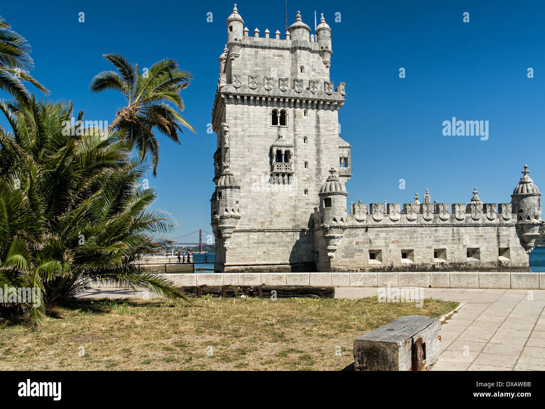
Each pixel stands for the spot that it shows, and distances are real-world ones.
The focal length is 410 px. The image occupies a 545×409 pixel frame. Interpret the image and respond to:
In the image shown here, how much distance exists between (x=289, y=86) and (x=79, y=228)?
1866cm

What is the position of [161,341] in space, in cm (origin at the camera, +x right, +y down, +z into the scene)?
(-243, 300, 899)

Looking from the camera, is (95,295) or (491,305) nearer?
(491,305)

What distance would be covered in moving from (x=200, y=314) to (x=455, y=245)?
62.8ft

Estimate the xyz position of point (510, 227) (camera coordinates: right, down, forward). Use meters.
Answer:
(15.05, 1.47, 25.77)

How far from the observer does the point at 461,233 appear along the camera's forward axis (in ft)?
83.8

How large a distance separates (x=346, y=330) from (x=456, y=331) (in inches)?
97.2

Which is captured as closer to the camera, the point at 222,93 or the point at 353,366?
the point at 353,366

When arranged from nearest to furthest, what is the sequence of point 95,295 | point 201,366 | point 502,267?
point 201,366 → point 95,295 → point 502,267

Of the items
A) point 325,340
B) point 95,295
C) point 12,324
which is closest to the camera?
point 325,340

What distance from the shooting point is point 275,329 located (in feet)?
32.7

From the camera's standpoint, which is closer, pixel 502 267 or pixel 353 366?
pixel 353 366

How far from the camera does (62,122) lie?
1266 centimetres

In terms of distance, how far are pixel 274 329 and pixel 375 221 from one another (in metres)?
16.2

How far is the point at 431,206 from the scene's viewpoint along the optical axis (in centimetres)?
2548

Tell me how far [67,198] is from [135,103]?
6847 millimetres

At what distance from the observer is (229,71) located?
2814cm

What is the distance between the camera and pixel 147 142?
2037 centimetres

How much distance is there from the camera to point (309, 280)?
1793cm

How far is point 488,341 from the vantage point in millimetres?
8370

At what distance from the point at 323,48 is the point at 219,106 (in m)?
8.18

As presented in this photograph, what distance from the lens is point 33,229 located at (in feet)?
35.8

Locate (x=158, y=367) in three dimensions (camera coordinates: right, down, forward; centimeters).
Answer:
(-197, 282, 710)
